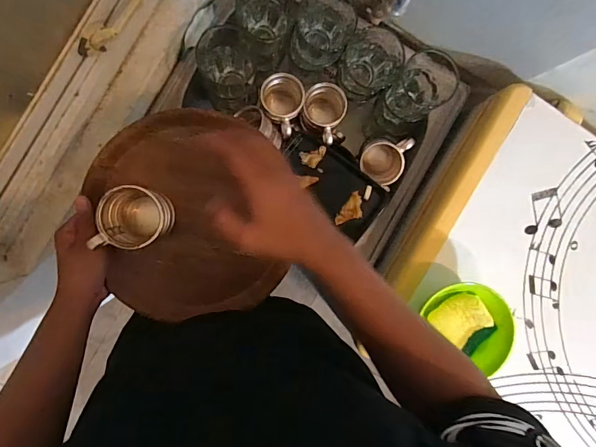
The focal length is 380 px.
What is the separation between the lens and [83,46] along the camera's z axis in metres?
0.53

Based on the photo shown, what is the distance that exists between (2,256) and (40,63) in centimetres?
30.4

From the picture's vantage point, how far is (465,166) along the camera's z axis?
25.66 inches

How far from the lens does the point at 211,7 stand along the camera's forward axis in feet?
2.13

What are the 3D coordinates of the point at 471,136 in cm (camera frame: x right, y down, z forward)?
(30.6, -15.3, 68.1)

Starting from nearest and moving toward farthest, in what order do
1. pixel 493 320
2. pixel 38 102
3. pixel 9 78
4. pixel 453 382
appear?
pixel 453 382 → pixel 9 78 → pixel 38 102 → pixel 493 320

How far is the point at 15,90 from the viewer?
1.605 feet

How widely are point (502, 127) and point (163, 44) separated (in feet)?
1.89

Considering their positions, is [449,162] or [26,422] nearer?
[26,422]

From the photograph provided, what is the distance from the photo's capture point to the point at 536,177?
0.65 meters

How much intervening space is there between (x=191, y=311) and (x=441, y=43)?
614 mm

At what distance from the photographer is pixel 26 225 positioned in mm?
594

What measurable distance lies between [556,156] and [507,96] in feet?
0.43

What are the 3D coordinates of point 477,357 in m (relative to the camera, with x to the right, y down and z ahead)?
(0.283, 0.211, 0.609)

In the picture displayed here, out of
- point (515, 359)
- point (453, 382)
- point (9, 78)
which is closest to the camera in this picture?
point (453, 382)

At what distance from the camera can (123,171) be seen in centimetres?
51.6

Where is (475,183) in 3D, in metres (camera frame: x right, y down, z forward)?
(0.288, -0.065, 0.628)

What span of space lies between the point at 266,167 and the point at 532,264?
0.52 meters

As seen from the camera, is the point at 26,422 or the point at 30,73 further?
the point at 30,73

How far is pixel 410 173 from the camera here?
708 millimetres

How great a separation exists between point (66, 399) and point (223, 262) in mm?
251

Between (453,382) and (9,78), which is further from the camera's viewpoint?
(9,78)

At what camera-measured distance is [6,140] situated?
0.51m
